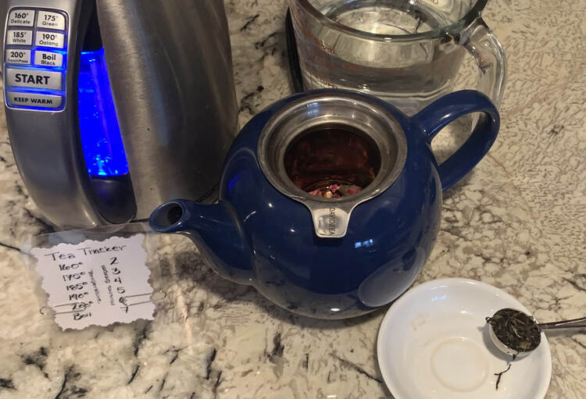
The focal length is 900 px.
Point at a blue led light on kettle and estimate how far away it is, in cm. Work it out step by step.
Pixel: (98, 119)
Opposite edges: (89, 51), (108, 175)
Size in the image = sqrt((108 - 89)^2 + (175 - 51)^2) = 125 px
Real size ≈ 7.4 cm
Depth = focal length * real size / size in the image = 900 * 7.4 / 125 = 53.3 cm
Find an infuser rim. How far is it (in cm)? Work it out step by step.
Pixel: (341, 96)
Opposite edges: (257, 149), (405, 147)
Size in the image = sqrt((405 - 257)^2 + (149 - 147)^2) = 148 px
Real size ≈ 8.1 cm
Depth = focal length * real size / size in the image = 900 * 8.1 / 148 = 49.3 cm
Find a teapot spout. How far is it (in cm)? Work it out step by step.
Pixel: (209, 235)
Opposite edges: (164, 203), (252, 272)
Size in the image = sqrt((252 - 164)^2 + (272 - 203)^2) = 112 px
Real size ≈ 6.1 cm
Depth = focal length * real size / size in the image = 900 * 6.1 / 112 = 49.0 cm
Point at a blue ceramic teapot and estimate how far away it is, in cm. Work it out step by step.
Pixel: (330, 200)
Opposite edges: (204, 254), (497, 127)
Size in the image = sqrt((497 - 204)^2 + (254 - 127)^2) = 319 px
Real size ≈ 17.5 cm
Depth = focal length * real size / size in the image = 900 * 17.5 / 319 = 49.4 cm
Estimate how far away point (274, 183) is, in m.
0.475
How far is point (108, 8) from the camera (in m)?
0.468
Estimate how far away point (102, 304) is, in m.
0.540
